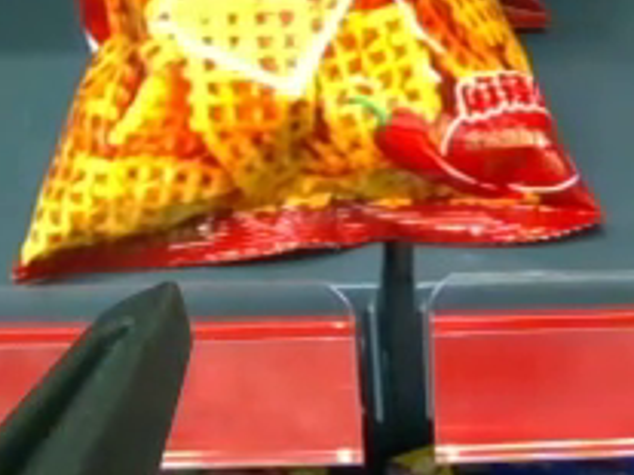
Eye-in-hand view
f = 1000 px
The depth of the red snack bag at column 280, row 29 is 10 inches.
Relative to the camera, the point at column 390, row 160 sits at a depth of 10 inches.
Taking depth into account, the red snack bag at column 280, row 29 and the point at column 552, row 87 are 5 inches apart.
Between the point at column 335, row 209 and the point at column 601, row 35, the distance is 6 inches.
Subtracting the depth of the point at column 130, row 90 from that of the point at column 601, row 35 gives 4 inches.
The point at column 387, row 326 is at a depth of 11 inches.
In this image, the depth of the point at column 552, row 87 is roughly 13 inches.
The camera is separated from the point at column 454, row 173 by 10 inches.
